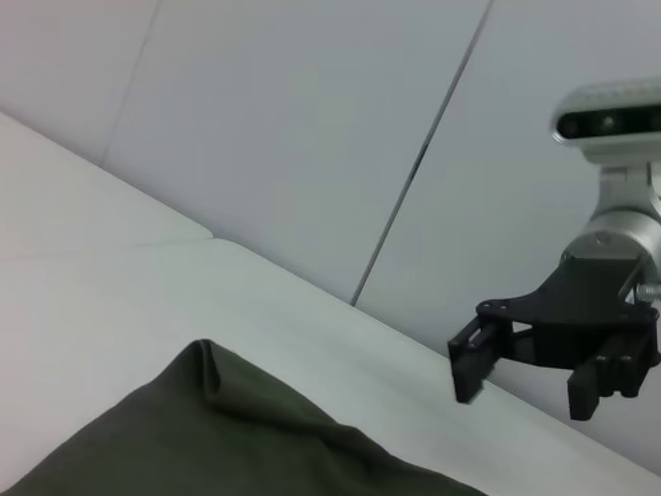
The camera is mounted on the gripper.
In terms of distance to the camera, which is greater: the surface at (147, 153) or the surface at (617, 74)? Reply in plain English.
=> That's the surface at (147, 153).
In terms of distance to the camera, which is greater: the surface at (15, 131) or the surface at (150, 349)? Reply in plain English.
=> That's the surface at (15, 131).
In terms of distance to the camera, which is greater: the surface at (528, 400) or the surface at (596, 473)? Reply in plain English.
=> That's the surface at (528, 400).
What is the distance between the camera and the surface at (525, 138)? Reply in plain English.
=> 0.835 m or so.
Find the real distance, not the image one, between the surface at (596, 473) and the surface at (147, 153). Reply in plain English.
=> Straight line: 0.616 m.
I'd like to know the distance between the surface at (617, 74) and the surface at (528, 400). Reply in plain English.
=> 0.341 m
